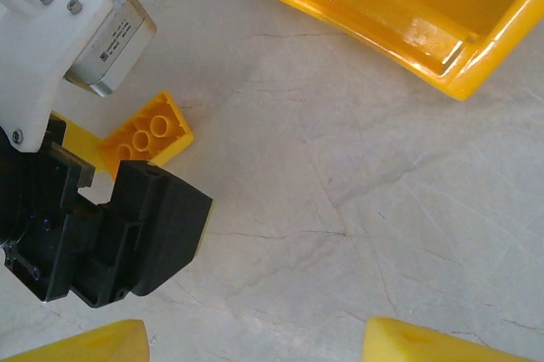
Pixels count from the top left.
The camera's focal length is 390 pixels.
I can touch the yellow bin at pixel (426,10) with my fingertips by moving 7 cm right, 7 cm up and 10 cm forward.
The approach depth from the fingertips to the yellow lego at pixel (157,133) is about 16 cm.
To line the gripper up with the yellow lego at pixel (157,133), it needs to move 6 cm left.
